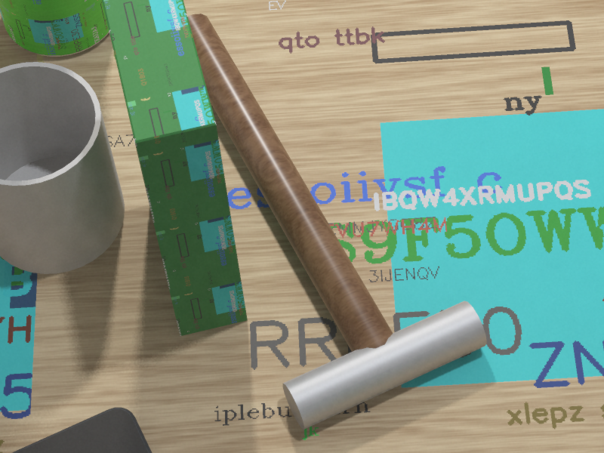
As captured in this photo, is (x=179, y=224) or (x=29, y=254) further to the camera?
(x=29, y=254)

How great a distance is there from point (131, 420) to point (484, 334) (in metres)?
0.195

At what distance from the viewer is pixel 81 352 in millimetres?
938

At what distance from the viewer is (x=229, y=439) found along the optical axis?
2.973 feet

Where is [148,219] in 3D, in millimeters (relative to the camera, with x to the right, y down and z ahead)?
(-90, -4, 983)

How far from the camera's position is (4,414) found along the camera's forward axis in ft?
3.020

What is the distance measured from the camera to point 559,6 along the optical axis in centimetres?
105.2

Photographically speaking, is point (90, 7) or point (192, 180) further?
point (90, 7)

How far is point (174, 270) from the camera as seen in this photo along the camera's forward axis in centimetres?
88.1

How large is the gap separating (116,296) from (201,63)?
15.5cm

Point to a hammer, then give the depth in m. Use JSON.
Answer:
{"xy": [327, 263], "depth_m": 0.931}

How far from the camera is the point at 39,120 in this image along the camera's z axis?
973 mm

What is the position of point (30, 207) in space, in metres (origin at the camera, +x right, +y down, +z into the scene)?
(-0.146, -0.010, 0.907)

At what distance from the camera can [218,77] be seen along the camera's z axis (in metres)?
1.004

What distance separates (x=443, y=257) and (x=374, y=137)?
9.3 cm

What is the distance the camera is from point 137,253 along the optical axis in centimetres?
97.1

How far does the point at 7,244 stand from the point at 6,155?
63mm

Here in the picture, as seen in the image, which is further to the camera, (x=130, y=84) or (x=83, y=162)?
(x=83, y=162)
